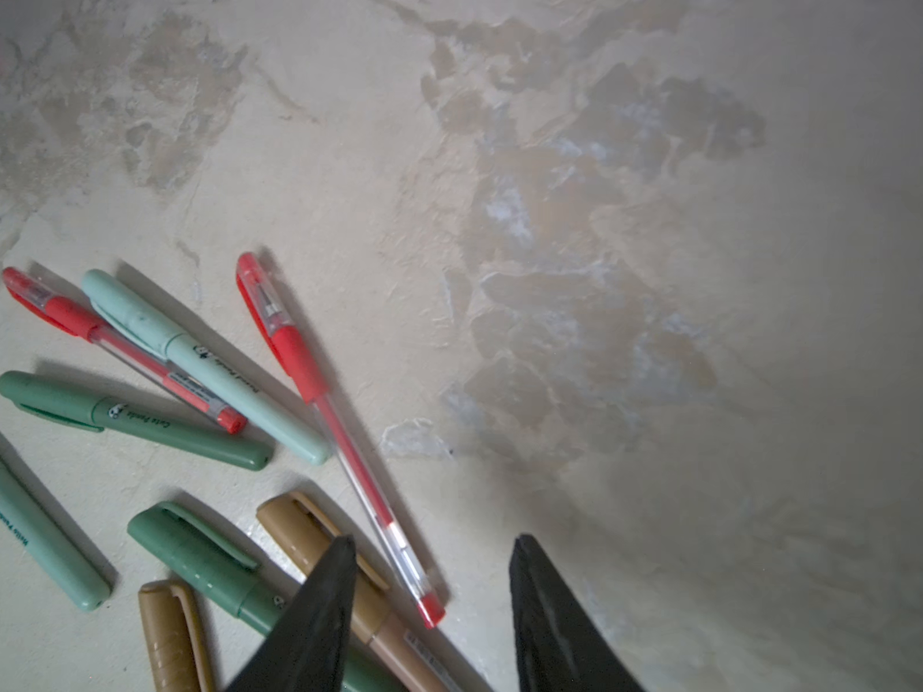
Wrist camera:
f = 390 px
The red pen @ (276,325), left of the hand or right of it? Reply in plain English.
The side of the gripper that the red pen @ (276,325) is on is the left.
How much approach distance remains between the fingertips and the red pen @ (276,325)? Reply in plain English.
Ignoring sideways offset, the red pen @ (276,325) is ahead of the fingertips along the gripper's axis by 8.1 centimeters.
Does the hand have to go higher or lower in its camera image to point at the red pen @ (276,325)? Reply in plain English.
The gripper, to aim squarely at the red pen @ (276,325), must move in the image up.
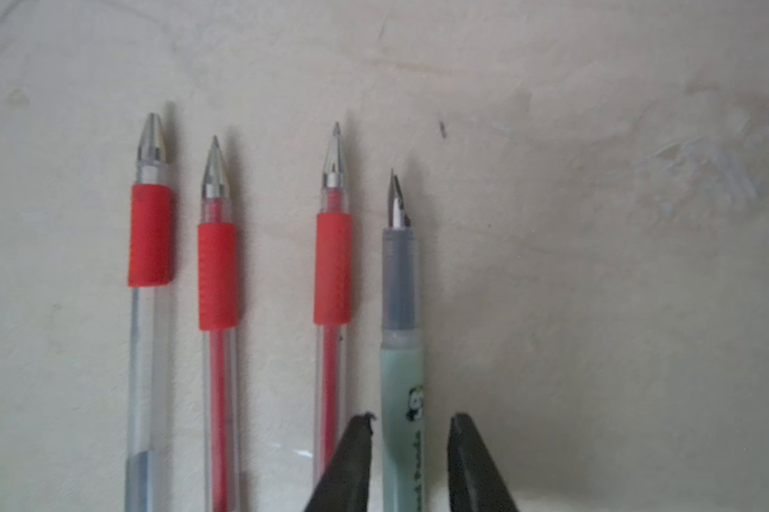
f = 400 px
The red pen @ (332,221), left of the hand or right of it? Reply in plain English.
The side of the gripper that the red pen @ (332,221) is on is the left.
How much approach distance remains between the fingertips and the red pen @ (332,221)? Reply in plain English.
Ignoring sideways offset, the red pen @ (332,221) is ahead of the fingertips along the gripper's axis by 3.8 centimeters.
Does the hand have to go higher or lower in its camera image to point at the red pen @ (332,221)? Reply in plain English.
The gripper, to aim squarely at the red pen @ (332,221), must move in the image up.
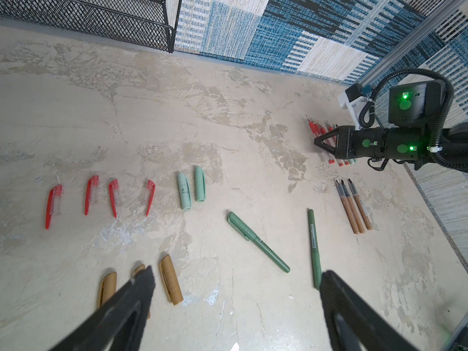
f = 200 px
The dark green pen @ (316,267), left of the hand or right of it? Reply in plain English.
The side of the gripper that the dark green pen @ (316,267) is on is the right.
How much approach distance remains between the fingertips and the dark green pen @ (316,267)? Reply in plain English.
Ignoring sideways offset, the dark green pen @ (316,267) is ahead of the fingertips along the gripper's axis by 18.3 centimeters.
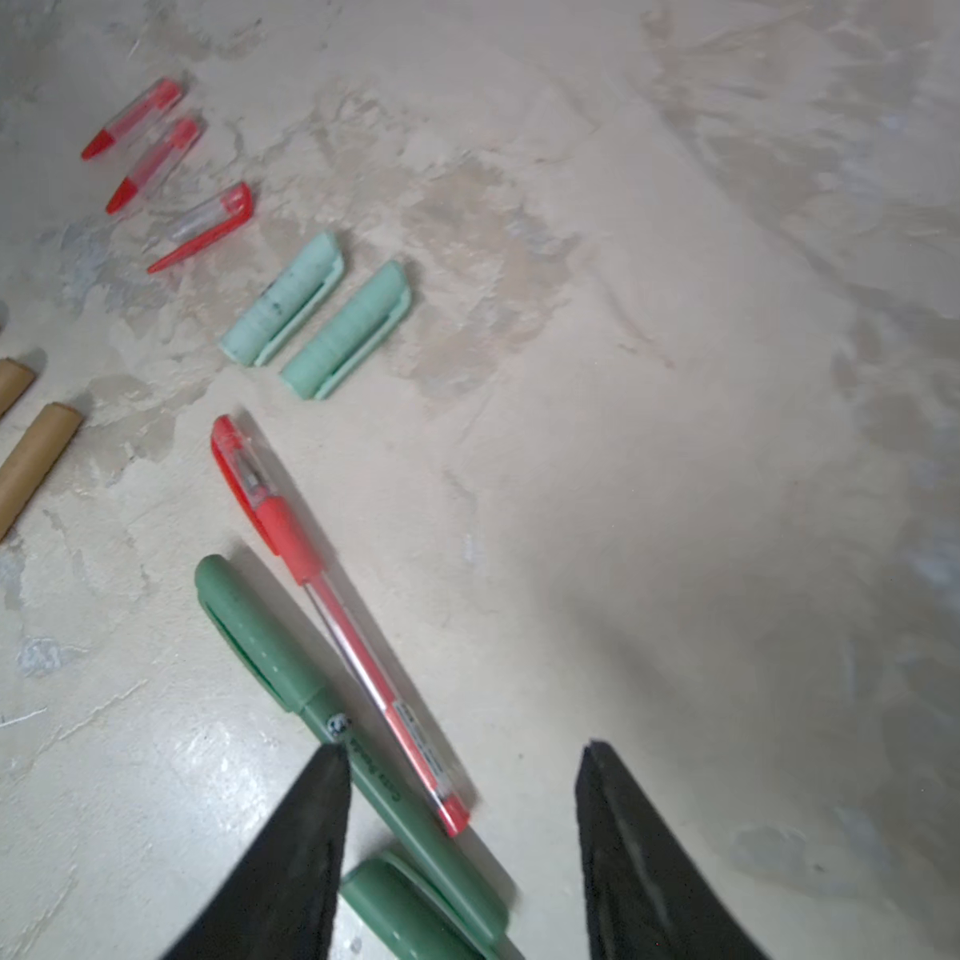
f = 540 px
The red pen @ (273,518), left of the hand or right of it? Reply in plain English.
The side of the gripper that the red pen @ (273,518) is on is the left.
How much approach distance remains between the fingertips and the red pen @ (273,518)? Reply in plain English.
Ignoring sideways offset, the red pen @ (273,518) is ahead of the fingertips along the gripper's axis by 9.6 centimeters.
